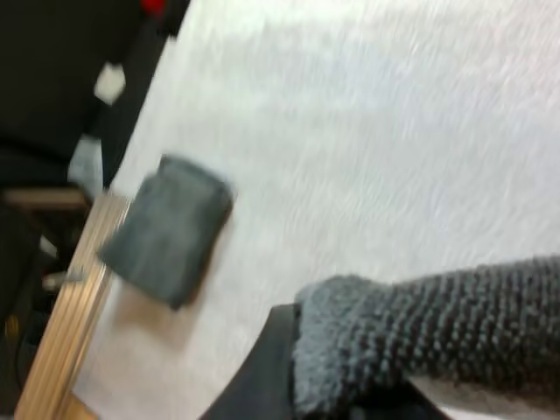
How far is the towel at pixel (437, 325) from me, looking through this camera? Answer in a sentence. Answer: It's 8.7 cm away.
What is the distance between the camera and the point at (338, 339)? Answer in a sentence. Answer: It's 8.1 cm away.
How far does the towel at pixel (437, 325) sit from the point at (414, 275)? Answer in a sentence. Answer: It's about 35.5 cm.
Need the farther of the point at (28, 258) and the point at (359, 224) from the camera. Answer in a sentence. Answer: The point at (28, 258) sits farther back.
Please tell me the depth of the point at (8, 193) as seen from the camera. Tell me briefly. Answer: 105.4 cm from the camera.
